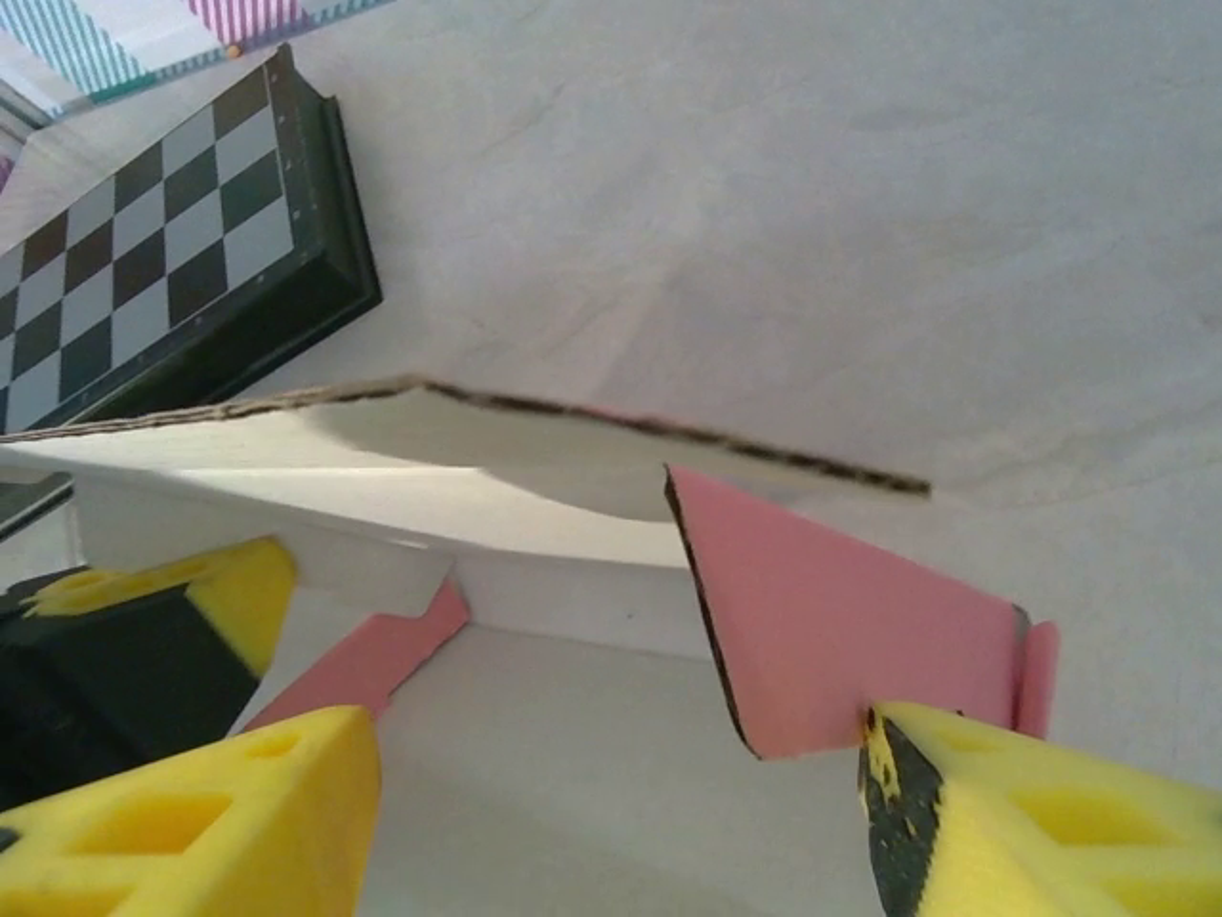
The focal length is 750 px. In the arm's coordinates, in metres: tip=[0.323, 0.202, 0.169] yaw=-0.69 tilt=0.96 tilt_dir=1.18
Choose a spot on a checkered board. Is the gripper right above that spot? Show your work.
Checkered board: at (153, 230)
Where the gripper would land: (816, 781)
Gap right in the picture ≈ -0.318 m
Gap up in the picture ≈ 0.285 m
Picture right, in the arm's axes = (cos(yaw), sin(yaw)) = (cos(-0.69), sin(-0.69)) = (0.771, -0.637)
Picture up, in the arm's axes = (-sin(yaw), cos(yaw)) = (0.637, 0.771)
Move = gap right × picture right + gap up × picture up = -0.318 × (0.771, -0.637) + 0.285 × (0.637, 0.771) = (-0.064, 0.422) m
New position = tip + move = (0.323, 0.202) + (-0.064, 0.422) = (0.259, 0.624) m
Distance to move = √((-0.064)² + 0.422²) = 0.427 m
Lined up (within 0.02 m)? 0.427 ≥ 0.02, so no
